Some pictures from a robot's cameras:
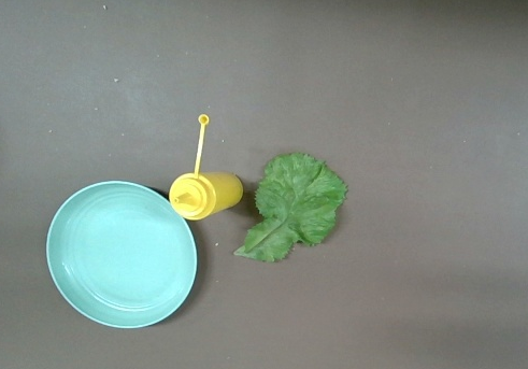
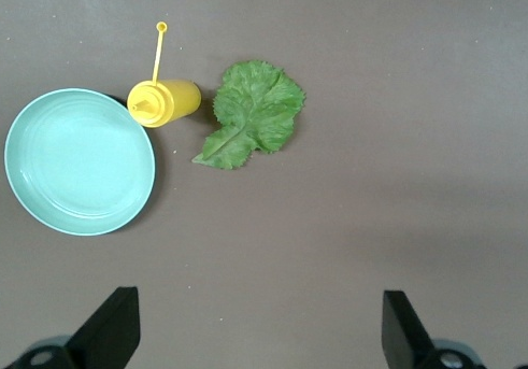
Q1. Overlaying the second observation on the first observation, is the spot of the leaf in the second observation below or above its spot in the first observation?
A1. above

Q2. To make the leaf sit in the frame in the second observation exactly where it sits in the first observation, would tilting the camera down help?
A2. no

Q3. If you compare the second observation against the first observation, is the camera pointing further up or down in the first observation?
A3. up

